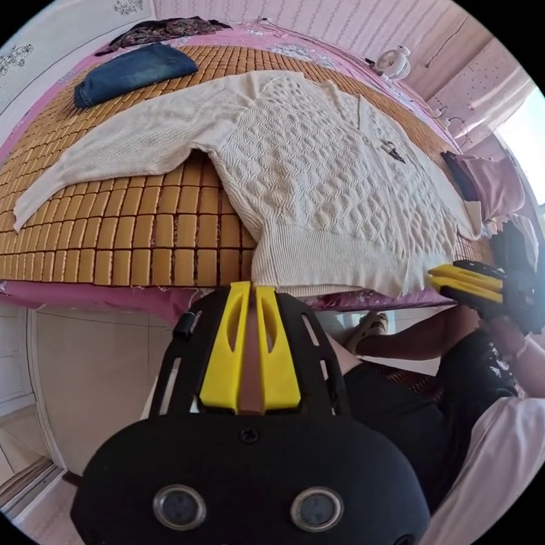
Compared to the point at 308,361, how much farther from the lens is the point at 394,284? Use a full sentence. Depth-wise, the point at 394,284 exceeds the point at 308,361 by 176mm.
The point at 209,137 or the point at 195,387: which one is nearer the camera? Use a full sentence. Of the point at 195,387 and the point at 209,137, the one nearer the lens is the point at 195,387.
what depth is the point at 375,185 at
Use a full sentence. Looking through the camera, the point at 375,185 is about 276mm away.
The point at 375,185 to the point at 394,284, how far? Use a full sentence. The point at 375,185 and the point at 394,284 sit about 161mm from each other.
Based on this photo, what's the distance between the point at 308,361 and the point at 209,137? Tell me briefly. Straight-line distance, the point at 308,361 to the point at 209,137: 268mm.
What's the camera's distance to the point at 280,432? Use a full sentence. Relative to the camera, the point at 280,432 sits at a depth of 44mm.
